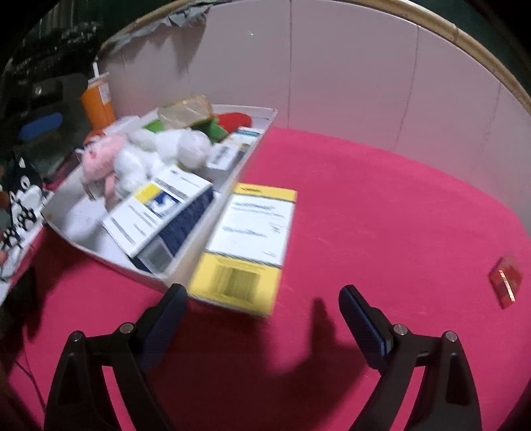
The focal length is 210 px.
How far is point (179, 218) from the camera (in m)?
0.13
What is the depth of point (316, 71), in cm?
24.0
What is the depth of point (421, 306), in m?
0.13
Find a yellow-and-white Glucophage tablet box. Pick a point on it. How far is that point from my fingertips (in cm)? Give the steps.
Where the fingertips would meet: pixel (263, 282), depth ≈ 12.9 cm
Yellow-and-white Glucophage tablet box: pixel (238, 271), depth ≈ 13.4 cm
Forward = object depth - fingertip depth = 13.4 - 12.9 = 0.5 cm
Right of the fingertips ≈ -1.7 cm
Down from the fingertips ≈ -0.6 cm
Total distance = √(forward² + right² + down²) = √(0.5² + (-1.7)² + (-0.6)²) = 1.9 cm
